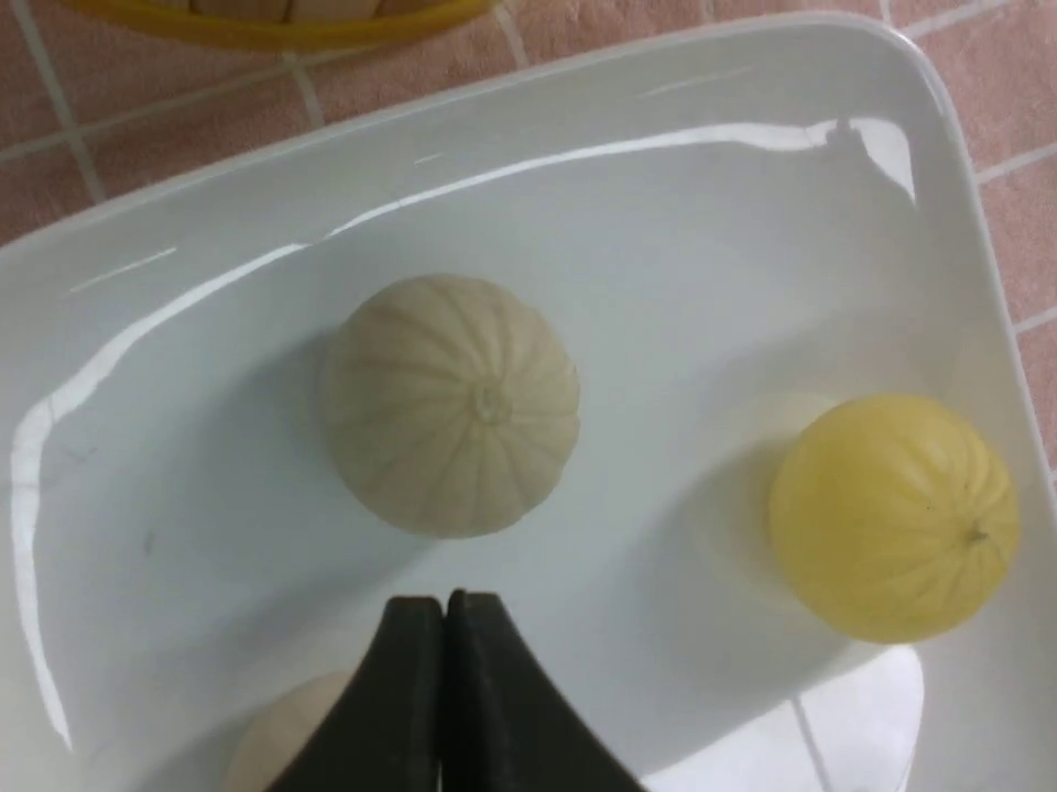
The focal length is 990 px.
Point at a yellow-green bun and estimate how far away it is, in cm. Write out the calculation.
Pixel: (895, 517)
Opposite edges: (803, 430), (981, 607)
Size in pixels = √((981 − 803)² + (607 − 430)²) = 251 px
True size ≈ 5.1 cm
Depth = focal length × true size / size in pixels = 990 × 5.1 / 251 = 20.1 cm
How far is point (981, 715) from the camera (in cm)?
25.1
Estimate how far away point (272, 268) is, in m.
0.205
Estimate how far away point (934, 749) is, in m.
0.248
